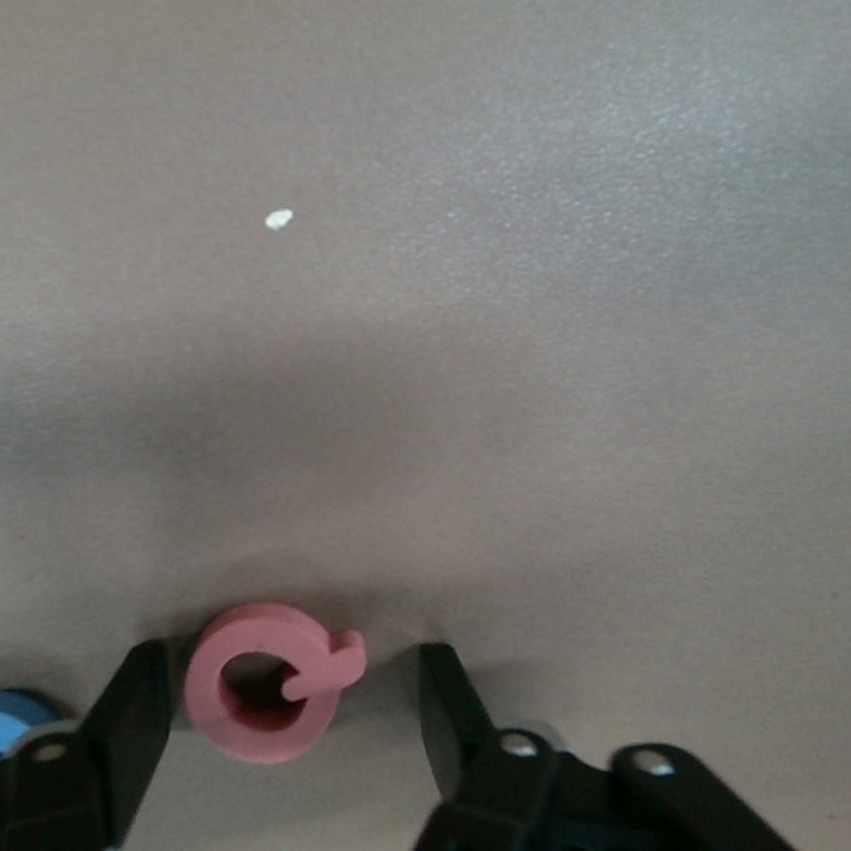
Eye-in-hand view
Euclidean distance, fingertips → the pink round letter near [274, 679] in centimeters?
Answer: Around 1.2 cm
